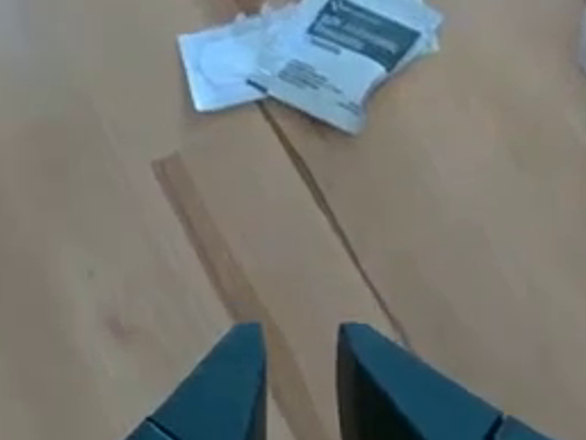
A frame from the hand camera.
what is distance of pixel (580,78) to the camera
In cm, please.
Estimated at 26.3 cm.
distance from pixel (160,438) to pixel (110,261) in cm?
Around 18.4 cm.
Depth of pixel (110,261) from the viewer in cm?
It's about 24.7 cm away.
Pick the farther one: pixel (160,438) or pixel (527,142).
The farther one is pixel (527,142).
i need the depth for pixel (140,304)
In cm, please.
About 24.2 cm from the camera.
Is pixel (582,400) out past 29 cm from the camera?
Nope.
